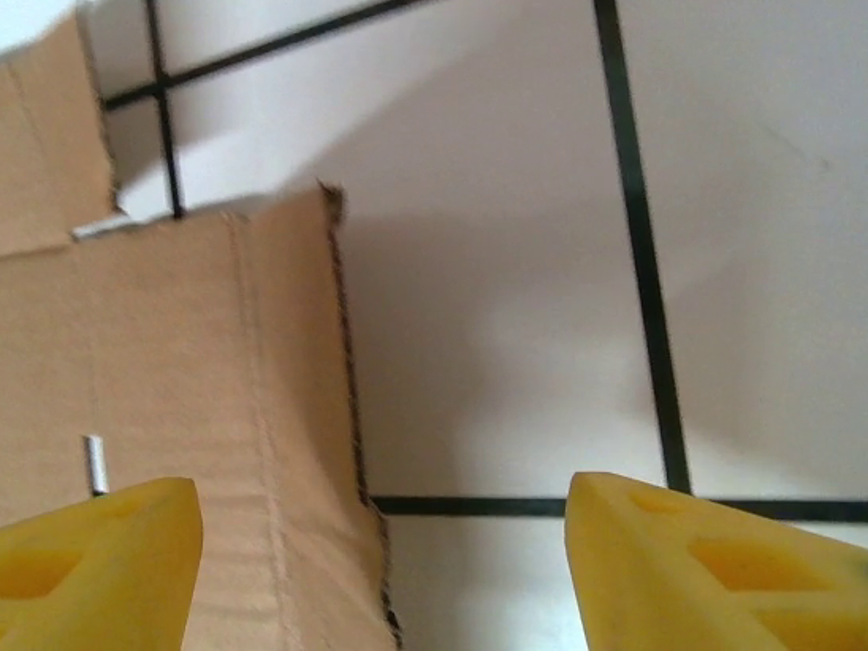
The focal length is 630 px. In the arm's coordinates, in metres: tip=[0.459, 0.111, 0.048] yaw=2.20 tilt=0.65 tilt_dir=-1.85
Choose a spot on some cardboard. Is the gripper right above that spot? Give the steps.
Cardboard: pixel (184, 341)
Spot straight below the gripper: (451, 457)
Offset right in the image ≈ -0.066 m
Offset up in the image ≈ 0.022 m
Image right, in the arm's axes = (cos(yaw), sin(yaw)) = (cos(2.20), sin(2.20)) = (-0.589, 0.808)
Image up, in the arm's axes = (-sin(yaw), cos(yaw)) = (-0.808, -0.589)
Move = offset right · image right + offset up · image up = -0.066 · (-0.589, 0.808) + 0.022 · (-0.808, -0.589) = (0.021, -0.066) m
New position = tip + move = (0.459, 0.111) + (0.021, -0.066) = (0.480, 0.045) m
Distance to move = √(0.021² + (-0.066)²) = 0.069 m
Lined up (within 0.02 m)? 0.069 ≥ 0.02, so no
